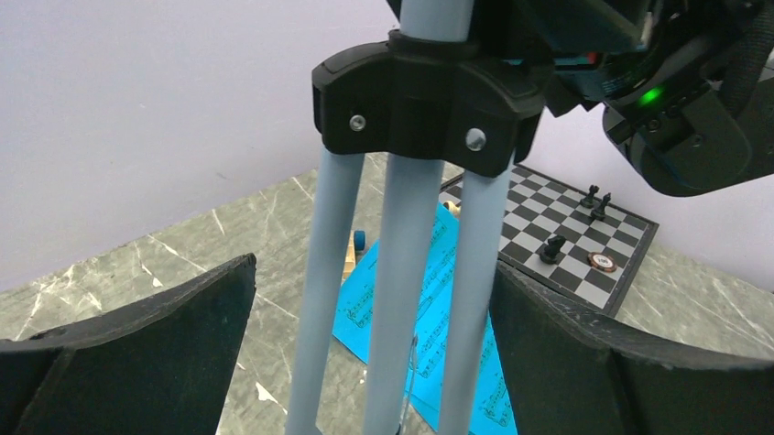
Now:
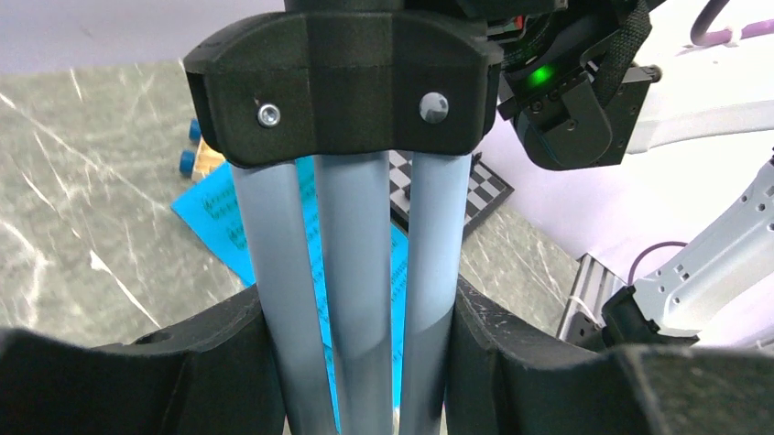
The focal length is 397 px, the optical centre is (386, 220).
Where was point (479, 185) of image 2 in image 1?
[617, 229]
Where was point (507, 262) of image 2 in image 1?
[686, 313]
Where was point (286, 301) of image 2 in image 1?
moved
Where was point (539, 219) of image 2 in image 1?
[702, 252]
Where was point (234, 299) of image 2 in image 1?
on the gripper
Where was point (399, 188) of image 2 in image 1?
[532, 252]
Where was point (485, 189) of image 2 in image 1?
[626, 231]
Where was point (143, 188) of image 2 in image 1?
[288, 307]
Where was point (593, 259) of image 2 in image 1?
out of view
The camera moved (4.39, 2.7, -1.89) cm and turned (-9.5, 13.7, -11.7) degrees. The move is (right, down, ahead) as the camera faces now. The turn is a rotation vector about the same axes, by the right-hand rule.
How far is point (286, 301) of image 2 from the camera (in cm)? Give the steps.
In image 1: it moved, so can't triangulate
Depth ≈ 9.1 cm
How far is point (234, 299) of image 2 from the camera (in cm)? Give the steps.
In image 1: it moves with the camera, so can't triangulate
Depth ≈ 10.1 cm
